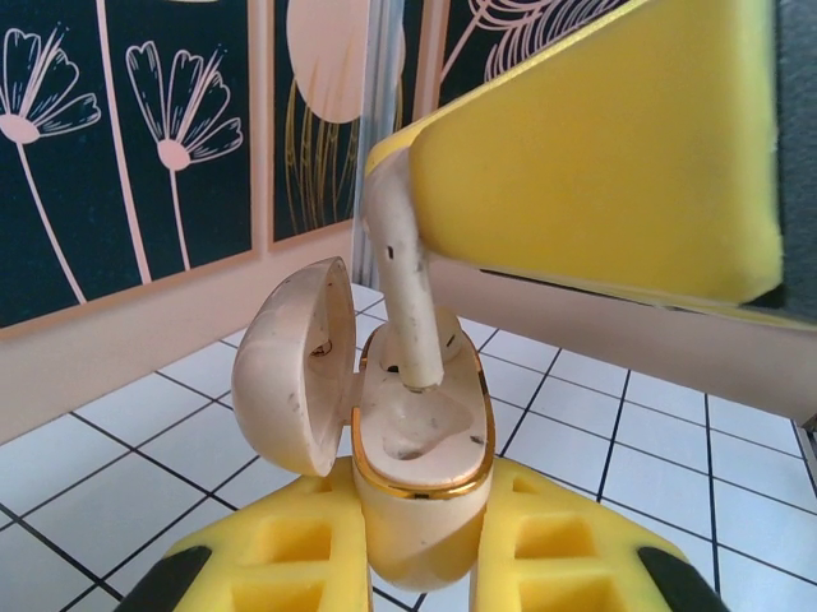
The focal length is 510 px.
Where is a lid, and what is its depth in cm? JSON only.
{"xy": [294, 366], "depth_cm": 7.8}
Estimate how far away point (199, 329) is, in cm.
64.5
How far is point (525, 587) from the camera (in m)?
0.064
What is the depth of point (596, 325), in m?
0.789
